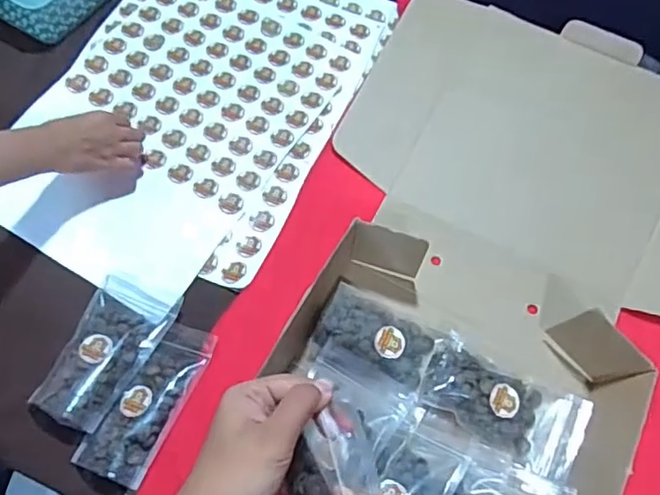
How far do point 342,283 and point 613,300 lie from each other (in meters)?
0.319

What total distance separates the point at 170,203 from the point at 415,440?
1.327 ft

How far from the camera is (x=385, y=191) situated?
30.06 inches

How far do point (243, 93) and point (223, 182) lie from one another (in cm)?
14.6

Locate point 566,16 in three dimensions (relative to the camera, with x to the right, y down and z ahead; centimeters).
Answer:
(30.4, -29.7, 78.4)

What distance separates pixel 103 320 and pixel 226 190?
0.721ft

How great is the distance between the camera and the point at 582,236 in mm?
728

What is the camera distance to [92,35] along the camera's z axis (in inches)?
32.94

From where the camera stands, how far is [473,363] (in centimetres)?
60.7

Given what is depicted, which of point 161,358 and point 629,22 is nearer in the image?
point 161,358

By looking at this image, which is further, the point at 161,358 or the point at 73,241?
the point at 73,241

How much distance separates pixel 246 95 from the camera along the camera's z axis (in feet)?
2.698

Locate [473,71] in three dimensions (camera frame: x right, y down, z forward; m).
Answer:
(0.186, -0.228, 0.790)

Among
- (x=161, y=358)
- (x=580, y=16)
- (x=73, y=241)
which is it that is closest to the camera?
(x=161, y=358)

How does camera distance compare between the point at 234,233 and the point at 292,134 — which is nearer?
the point at 234,233

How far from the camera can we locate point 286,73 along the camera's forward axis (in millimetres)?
845

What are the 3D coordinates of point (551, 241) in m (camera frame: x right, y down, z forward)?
(0.271, -0.007, 0.738)

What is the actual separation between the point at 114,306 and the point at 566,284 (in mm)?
524

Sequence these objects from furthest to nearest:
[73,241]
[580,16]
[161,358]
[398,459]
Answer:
[580,16]
[73,241]
[161,358]
[398,459]

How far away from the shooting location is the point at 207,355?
626mm

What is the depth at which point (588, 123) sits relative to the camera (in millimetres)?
740

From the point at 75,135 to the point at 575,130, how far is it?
592 mm

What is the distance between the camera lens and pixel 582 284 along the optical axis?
2.334 feet
